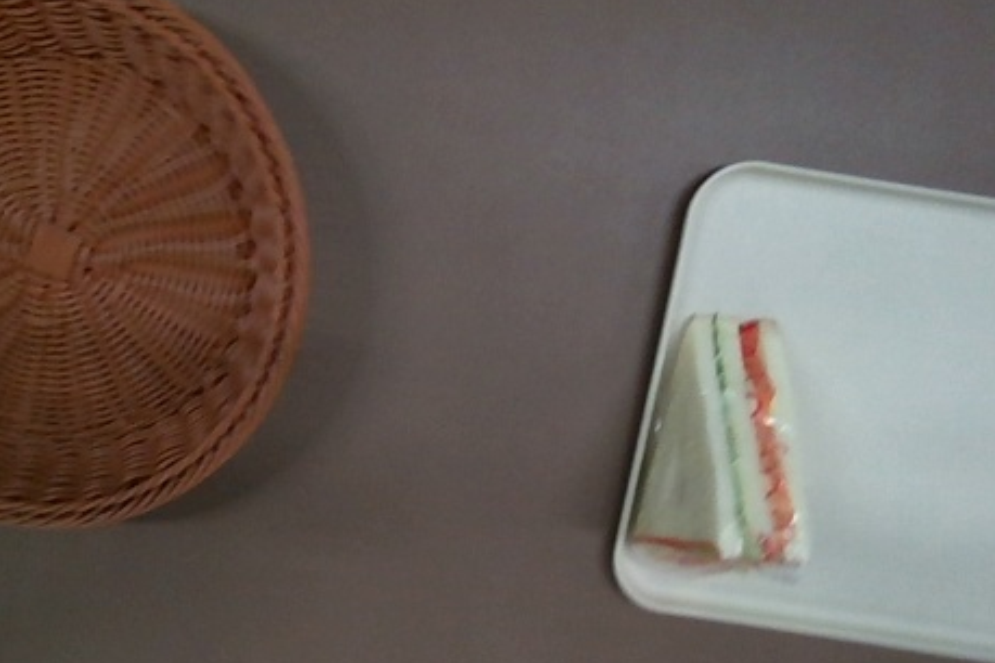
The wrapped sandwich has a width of 3.0in.
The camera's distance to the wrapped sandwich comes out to 16.5in.
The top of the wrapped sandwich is 4.1in above the table.
